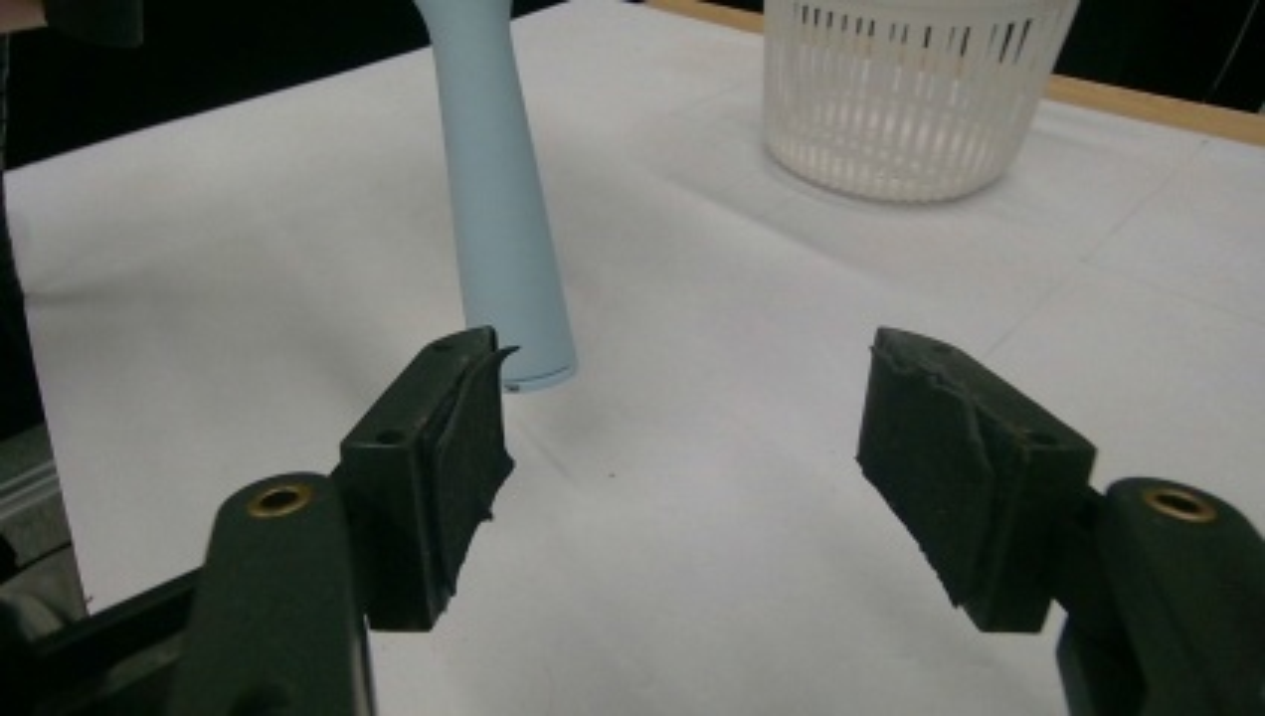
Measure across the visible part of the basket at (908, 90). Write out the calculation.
Real span ≈ 11.9 cm
Edge pixels: (765, 101), (1036, 101)
Span in pixels = 1036 − 765 = 271 px
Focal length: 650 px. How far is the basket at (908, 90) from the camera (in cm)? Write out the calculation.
Depth = focal length × real span ÷ span in pixels = 650 × 11.9 ÷ 271 = 28.5 cm
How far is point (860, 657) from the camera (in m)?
0.16
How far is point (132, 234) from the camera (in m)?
0.34
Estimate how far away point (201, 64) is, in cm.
53.2
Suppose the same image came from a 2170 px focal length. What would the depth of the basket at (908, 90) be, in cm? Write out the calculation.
Depth = focal length × real span ÷ span in pixels = 2170 × 11.9 ÷ 271 = 95.3 cm
